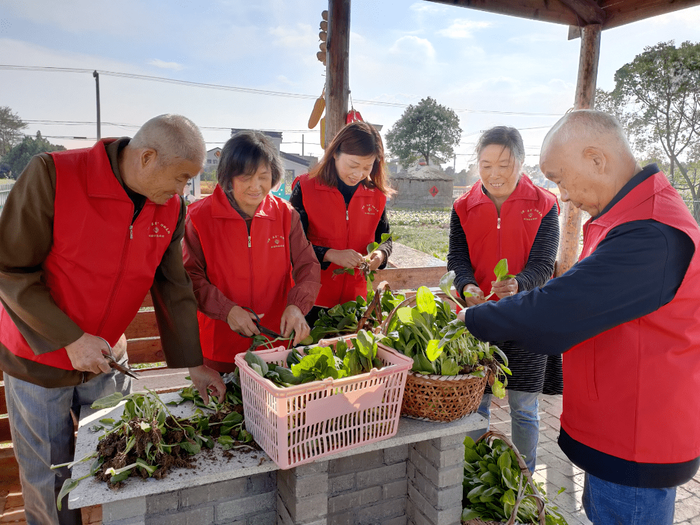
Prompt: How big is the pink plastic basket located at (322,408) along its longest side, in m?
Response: about 0.38 m

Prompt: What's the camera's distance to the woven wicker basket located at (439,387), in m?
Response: about 1.57 m

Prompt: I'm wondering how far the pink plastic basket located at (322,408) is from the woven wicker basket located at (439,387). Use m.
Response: about 0.35 m

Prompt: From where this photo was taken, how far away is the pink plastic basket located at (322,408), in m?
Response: about 1.39 m

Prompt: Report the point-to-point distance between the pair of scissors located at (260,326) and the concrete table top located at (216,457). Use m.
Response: about 0.43 m

